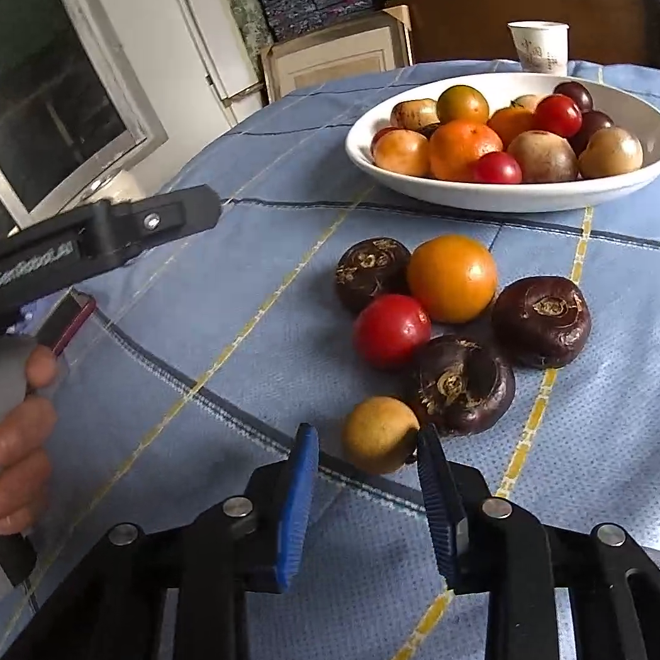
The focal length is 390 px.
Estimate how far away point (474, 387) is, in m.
0.132
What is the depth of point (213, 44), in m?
1.134
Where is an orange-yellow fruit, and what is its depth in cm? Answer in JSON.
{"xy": [450, 273], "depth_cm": 15.3}
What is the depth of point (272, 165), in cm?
38.4
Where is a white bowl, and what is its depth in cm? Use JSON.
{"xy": [632, 114], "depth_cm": 22.8}
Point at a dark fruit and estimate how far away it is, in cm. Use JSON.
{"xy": [541, 321], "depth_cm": 14.1}
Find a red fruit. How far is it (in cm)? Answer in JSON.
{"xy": [394, 324], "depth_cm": 15.3}
